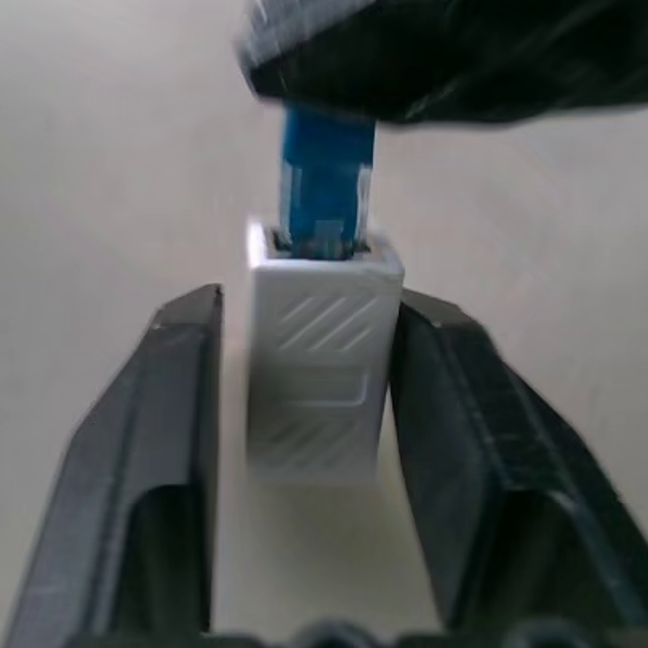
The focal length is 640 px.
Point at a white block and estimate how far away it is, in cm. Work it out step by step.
Pixel: (324, 315)
Edges: (250, 352), (388, 353)
Span in pixels = sqrt((388 - 250)^2 + (353 - 352)^2) = 138 px
True span: about 2.0 cm
Depth = focal length * true span / span in pixels = 640 * 2.0 / 138 = 9.3 cm
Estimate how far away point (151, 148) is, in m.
0.125
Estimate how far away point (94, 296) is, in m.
0.107
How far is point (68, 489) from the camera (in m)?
0.064
